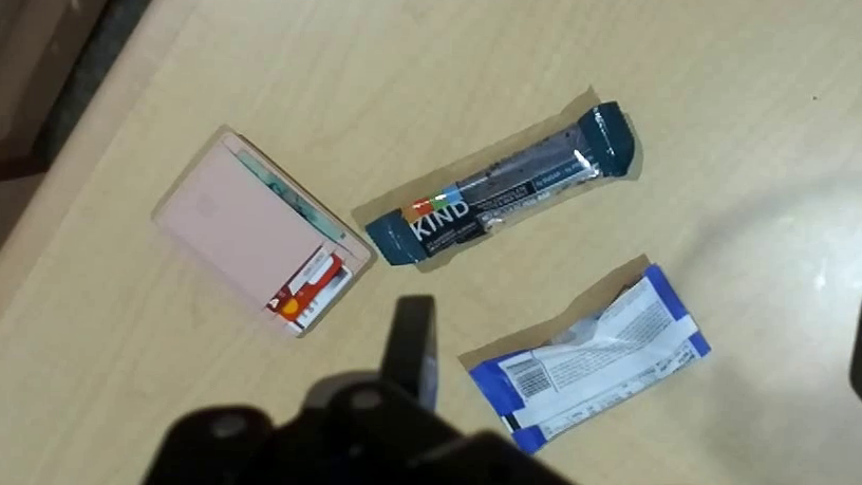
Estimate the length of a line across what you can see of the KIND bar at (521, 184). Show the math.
Actual size ≈ 16.0 cm
Edge pixels: (384, 255), (629, 130)
Size in pixels = √((629 − 384)² + (255 − 130)²) = 275 px
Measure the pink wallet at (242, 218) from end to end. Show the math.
Actual size ≈ 11.7 cm
Edge pixels: (186, 170), (336, 299)
Size in pixels = √((336 − 186)² + (299 − 170)²) = 198 px
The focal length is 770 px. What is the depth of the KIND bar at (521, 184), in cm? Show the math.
Distance from the camera = focal length × actual size ÷ size in pixels = 770 × 16.0 ÷ 275 = 44.8 cm
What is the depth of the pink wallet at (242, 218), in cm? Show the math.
Distance from the camera = focal length × actual size ÷ size in pixels = 770 × 11.7 ÷ 198 = 45.5 cm
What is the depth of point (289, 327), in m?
0.48
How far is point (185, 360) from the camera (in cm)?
50.0
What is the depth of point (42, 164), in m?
0.82
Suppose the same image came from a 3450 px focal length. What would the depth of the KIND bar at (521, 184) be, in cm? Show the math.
Distance from the camera = focal length × actual size ÷ size in pixels = 3450 × 16.0 ÷ 275 = 200.7 cm
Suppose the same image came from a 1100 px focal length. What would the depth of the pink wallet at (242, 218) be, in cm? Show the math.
Distance from the camera = focal length × actual size ÷ size in pixels = 1100 × 11.7 ÷ 198 = 65.0 cm
